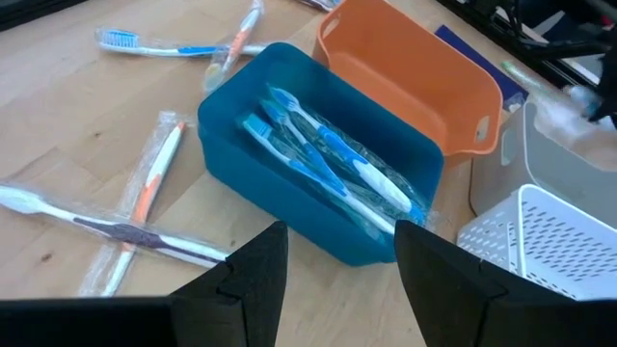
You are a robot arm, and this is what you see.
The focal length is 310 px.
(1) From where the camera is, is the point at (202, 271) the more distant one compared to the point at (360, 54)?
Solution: no
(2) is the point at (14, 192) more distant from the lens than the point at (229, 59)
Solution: no
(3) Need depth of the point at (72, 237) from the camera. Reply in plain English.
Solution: The estimated depth of the point at (72, 237) from the camera is 8.1 inches.
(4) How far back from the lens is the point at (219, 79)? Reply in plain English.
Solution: The point at (219, 79) lies at roughly 11.0 inches from the camera.
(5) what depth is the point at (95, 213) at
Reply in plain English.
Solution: The point at (95, 213) is at a depth of 8.5 inches.
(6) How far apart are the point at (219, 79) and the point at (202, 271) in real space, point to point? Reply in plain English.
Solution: Taking depth into account, the point at (219, 79) and the point at (202, 271) are 6.5 inches apart.
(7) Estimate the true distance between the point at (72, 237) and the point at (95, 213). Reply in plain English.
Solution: The point at (72, 237) and the point at (95, 213) sit about 0.8 inches from each other.
